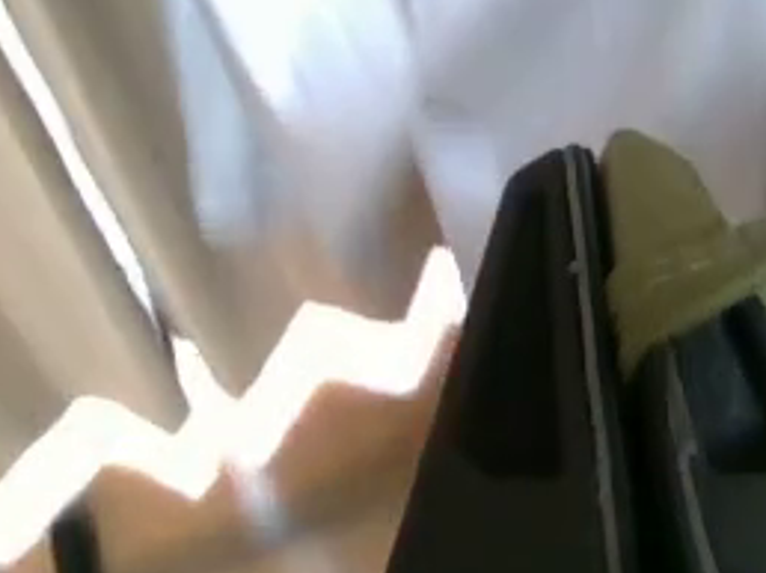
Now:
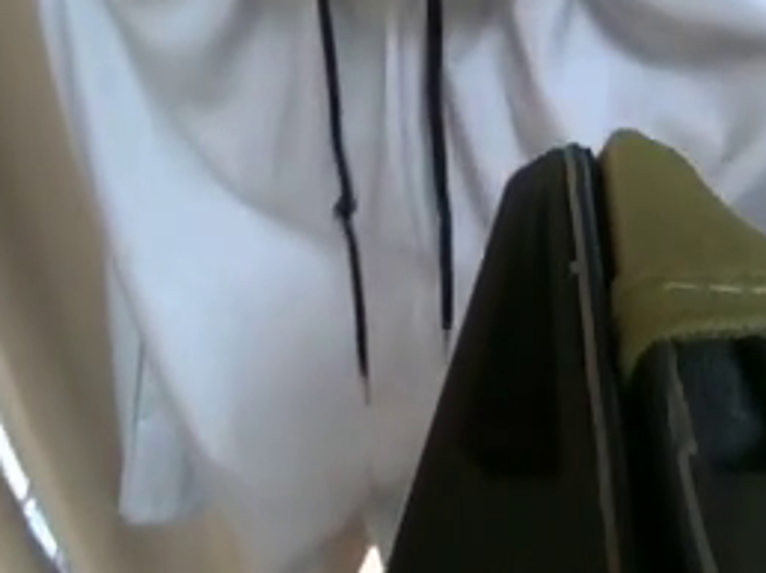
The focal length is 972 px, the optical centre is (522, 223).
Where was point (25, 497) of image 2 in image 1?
[97, 199]
